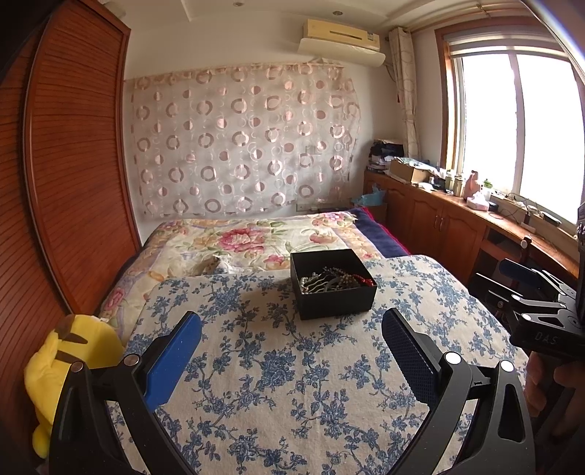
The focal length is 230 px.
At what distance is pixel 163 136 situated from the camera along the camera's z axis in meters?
1.67

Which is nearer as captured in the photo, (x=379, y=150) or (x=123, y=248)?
(x=123, y=248)

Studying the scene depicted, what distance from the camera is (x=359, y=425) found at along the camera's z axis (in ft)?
0.64

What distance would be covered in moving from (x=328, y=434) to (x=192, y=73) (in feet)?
7.98

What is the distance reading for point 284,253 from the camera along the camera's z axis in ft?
3.75

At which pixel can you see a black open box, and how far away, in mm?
[335, 297], 341 mm

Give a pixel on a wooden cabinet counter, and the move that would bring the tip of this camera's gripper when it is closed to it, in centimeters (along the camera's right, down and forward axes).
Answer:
[475, 219], offset (113.4, -21.3, 91.0)

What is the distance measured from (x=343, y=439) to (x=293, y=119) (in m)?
2.23

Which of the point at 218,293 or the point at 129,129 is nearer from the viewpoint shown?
the point at 218,293

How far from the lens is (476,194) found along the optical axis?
1140mm

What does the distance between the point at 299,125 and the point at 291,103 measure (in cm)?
23.3

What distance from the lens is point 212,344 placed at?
306 mm

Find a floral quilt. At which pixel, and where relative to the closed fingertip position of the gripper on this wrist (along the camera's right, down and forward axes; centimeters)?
[256,241], offset (-20.1, -7.4, 112.2)

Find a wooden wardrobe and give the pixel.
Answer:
[73, 164]

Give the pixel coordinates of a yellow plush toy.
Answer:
(49, 380)

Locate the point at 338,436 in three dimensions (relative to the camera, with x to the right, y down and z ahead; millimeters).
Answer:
(52, 213, 184)

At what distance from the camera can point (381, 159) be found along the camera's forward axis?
2.04 meters

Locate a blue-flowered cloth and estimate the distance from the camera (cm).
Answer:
[278, 384], 25.3 cm

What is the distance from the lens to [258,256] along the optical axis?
3.600 ft

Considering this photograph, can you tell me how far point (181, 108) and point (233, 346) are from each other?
7.045ft

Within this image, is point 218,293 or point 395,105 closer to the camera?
point 218,293

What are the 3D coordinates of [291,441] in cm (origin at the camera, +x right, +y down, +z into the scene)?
(-0.1, 21.3, 18.1)

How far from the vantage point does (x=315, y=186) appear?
2225 mm
